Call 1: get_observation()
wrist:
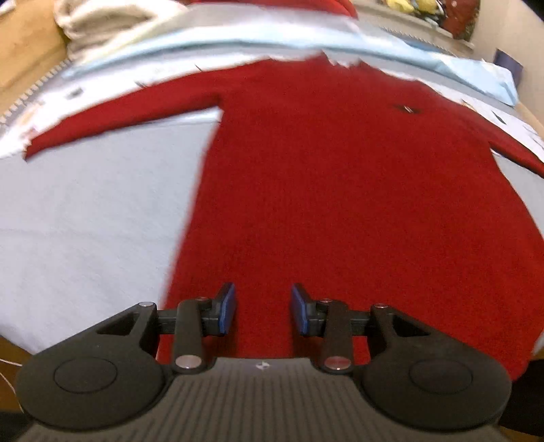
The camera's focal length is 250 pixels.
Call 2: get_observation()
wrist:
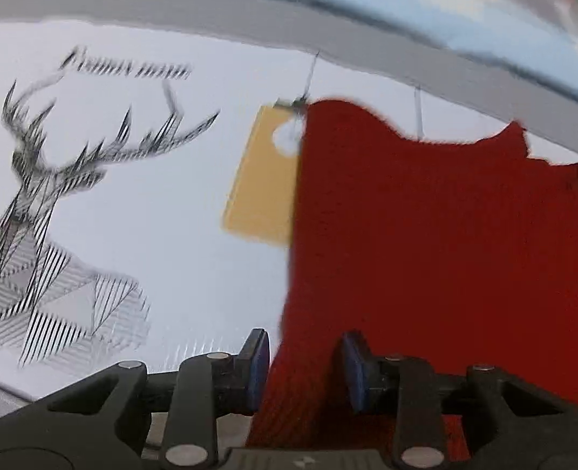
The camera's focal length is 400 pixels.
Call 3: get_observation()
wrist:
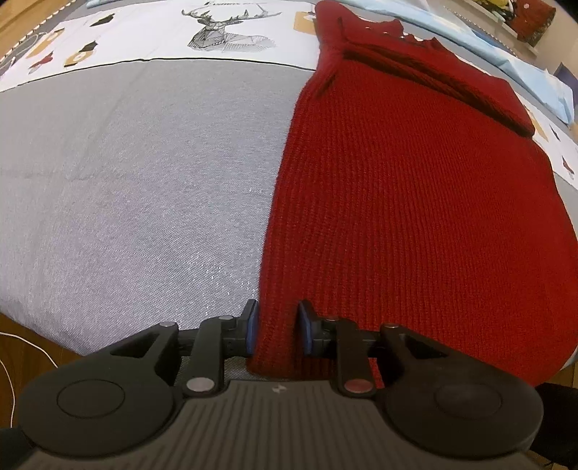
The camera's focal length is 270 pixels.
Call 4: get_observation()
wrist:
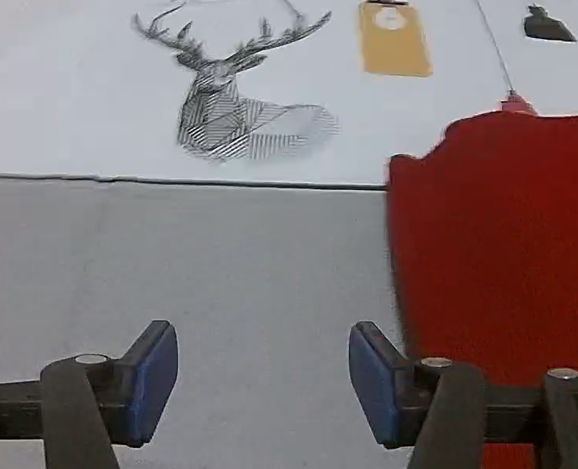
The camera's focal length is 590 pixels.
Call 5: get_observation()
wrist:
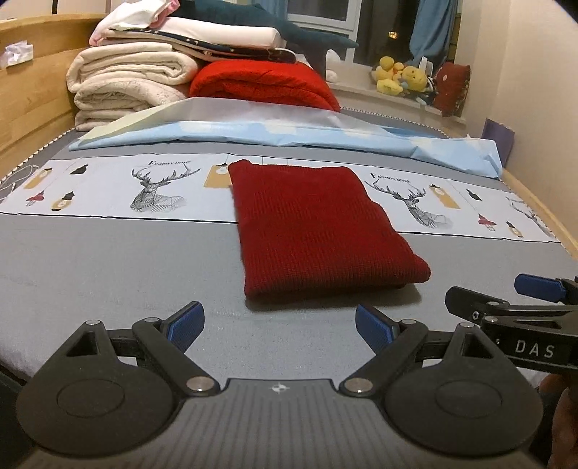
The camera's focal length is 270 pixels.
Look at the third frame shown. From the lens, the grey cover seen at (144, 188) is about 7.8 in away.
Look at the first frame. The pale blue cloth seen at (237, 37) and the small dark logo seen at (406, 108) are 20.2 in apart.
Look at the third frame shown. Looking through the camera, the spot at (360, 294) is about 6.6 in away.
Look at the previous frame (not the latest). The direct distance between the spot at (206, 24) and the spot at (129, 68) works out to 3.7 in.
